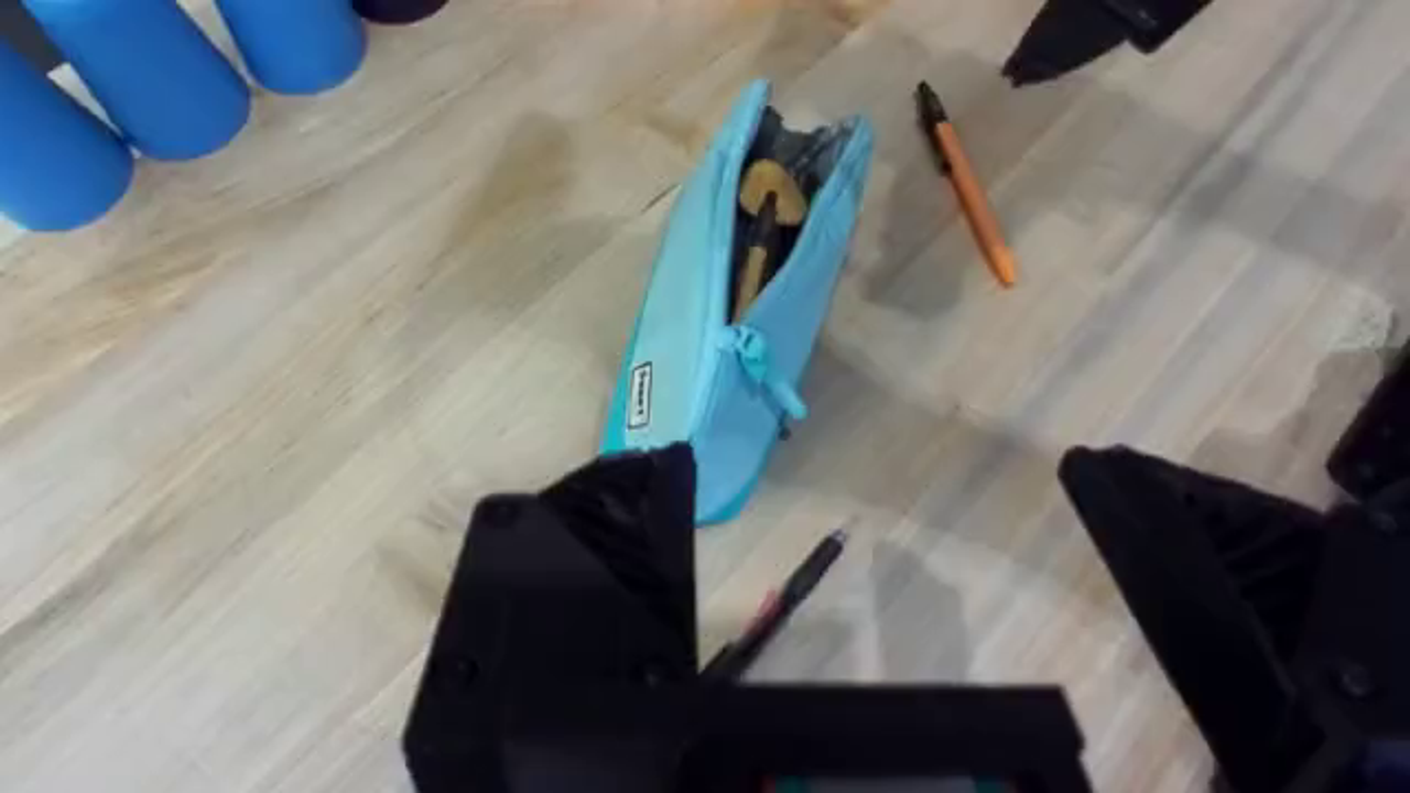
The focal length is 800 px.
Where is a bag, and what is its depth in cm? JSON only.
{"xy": [717, 351], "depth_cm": 34.3}
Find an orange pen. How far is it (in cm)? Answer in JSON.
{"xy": [941, 135], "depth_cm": 49.7}
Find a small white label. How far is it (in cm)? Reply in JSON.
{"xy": [640, 399], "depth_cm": 38.7}
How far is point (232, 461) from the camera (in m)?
0.412
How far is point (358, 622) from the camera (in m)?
0.390
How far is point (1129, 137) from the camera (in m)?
0.516
